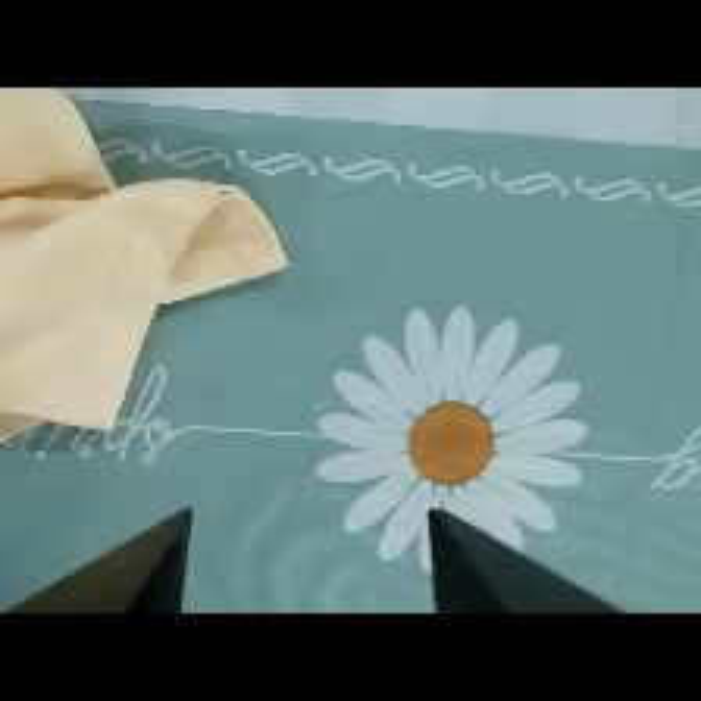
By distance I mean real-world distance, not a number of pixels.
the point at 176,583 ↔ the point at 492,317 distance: 0.196 m
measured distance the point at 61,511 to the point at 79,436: 0.037 m
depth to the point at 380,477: 0.327 m
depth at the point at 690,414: 0.325 m
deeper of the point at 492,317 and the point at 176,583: the point at 492,317
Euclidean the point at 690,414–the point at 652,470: 0.030 m
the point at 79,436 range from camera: 0.323 m
